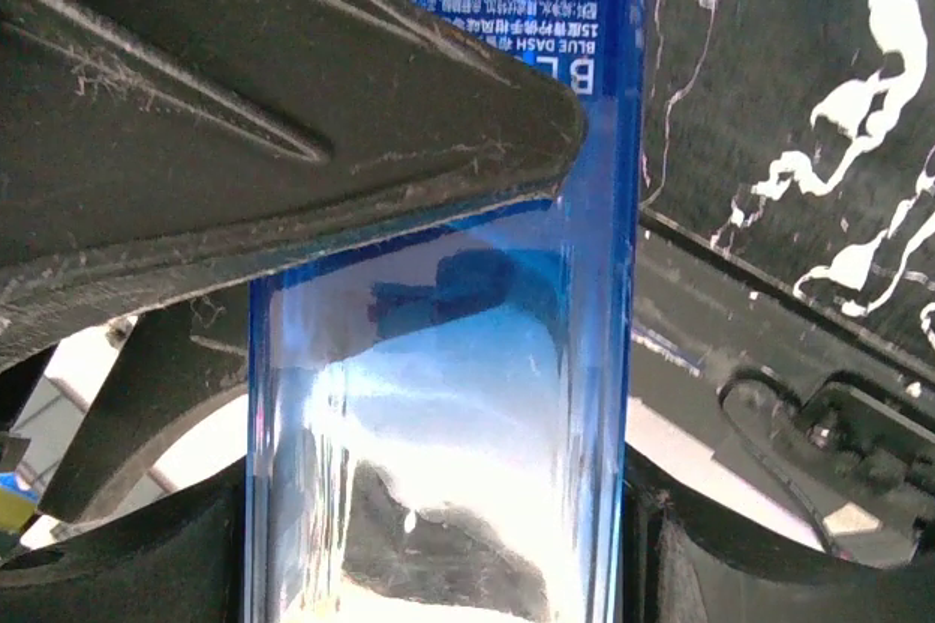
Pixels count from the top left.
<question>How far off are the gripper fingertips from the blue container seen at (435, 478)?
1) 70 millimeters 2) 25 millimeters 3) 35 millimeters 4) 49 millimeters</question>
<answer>4</answer>
